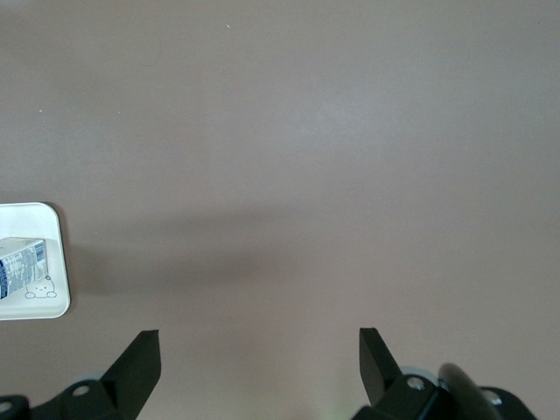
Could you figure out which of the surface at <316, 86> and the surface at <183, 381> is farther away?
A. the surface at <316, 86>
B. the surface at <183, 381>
B

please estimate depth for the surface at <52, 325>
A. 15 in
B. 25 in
B

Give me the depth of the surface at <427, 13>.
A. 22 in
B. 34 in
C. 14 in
A

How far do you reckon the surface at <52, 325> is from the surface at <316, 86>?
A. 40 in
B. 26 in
B

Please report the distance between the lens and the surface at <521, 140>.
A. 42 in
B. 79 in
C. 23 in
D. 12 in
C

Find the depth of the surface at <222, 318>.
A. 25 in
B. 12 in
A

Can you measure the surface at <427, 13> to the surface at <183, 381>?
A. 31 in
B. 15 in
A

